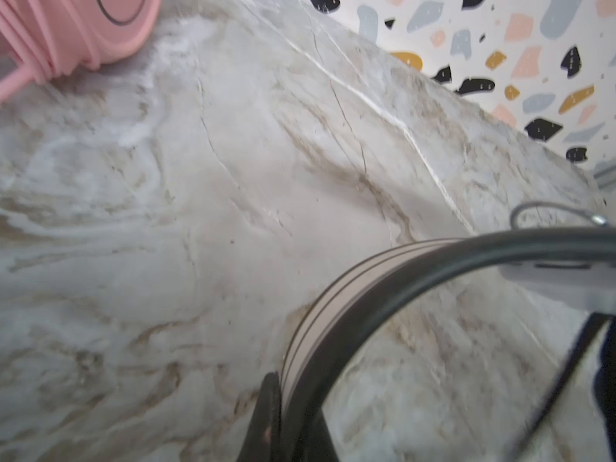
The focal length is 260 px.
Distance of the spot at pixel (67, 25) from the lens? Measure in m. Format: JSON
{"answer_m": 0.118}
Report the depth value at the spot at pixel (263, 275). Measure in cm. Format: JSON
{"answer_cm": 15.8}
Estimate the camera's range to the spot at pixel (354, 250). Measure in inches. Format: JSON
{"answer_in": 7.7}
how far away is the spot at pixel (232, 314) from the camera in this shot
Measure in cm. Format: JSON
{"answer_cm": 14.2}
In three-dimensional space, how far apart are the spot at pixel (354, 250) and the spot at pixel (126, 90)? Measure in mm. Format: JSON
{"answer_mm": 185}
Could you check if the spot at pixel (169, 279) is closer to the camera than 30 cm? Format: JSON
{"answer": true}
